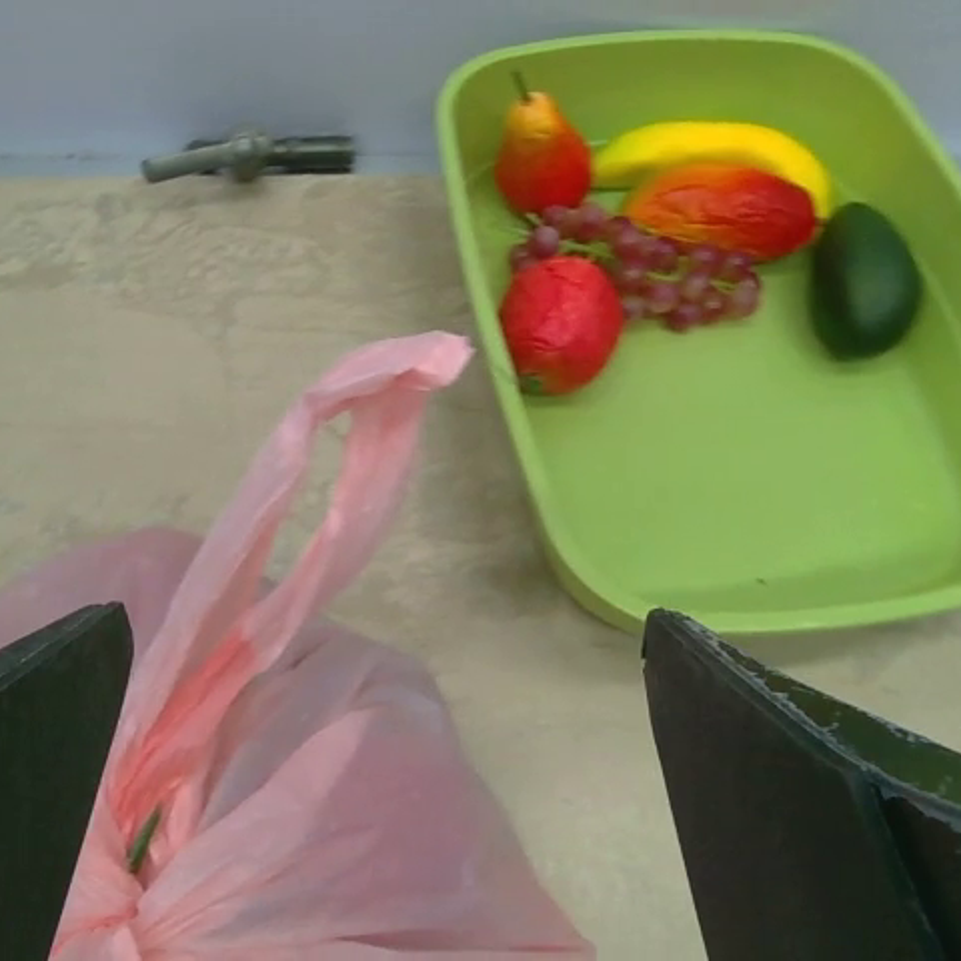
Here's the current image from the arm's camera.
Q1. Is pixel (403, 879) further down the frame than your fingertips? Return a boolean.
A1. True.

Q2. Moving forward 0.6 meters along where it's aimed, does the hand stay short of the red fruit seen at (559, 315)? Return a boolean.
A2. False

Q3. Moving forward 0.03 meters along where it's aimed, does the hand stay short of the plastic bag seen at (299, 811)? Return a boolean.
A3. False

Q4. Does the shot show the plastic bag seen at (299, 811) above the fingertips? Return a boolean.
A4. False.

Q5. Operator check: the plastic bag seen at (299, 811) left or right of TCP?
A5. Left.

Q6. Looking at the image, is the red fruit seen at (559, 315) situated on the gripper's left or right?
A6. Right.

